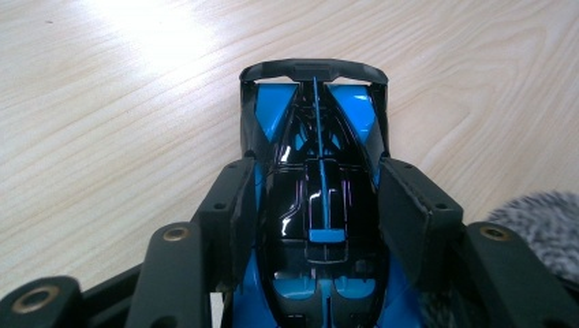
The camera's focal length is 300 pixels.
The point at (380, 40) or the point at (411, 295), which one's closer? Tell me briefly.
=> That would be the point at (411, 295).
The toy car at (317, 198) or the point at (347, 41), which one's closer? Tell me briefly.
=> That would be the toy car at (317, 198).
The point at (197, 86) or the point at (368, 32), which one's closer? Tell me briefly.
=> That would be the point at (197, 86).
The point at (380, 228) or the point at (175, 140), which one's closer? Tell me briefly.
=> That would be the point at (380, 228).
